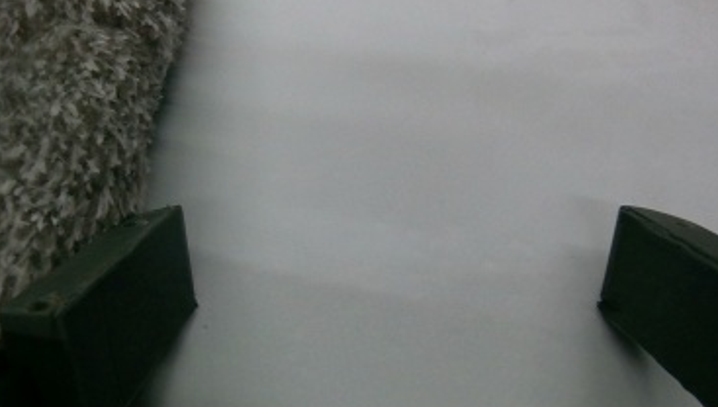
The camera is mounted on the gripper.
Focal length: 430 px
Prompt: How far does the camera sit from the spot at (253, 98)? (in inches) Leave out the unit.
Response: 5

Prompt: Range to the spot at (433, 77)? (in inches) Leave out the unit.
Response: 5

Prompt: How far back from the lens is the spot at (482, 143)? (in inches) Leave out the unit.
Response: 5

Prompt: What's the depth of the spot at (448, 263) in this frame? (in inches) Leave out the unit.
Response: 4

Prompt: What depth does the camera see the spot at (286, 137) at? (in inches) Leave out the unit.
Response: 5

